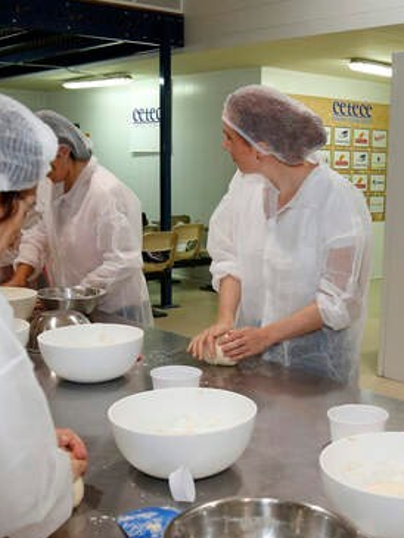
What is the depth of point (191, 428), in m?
1.45
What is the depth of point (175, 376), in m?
1.87
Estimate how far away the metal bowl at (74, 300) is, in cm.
279.3
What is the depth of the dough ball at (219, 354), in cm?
223.4
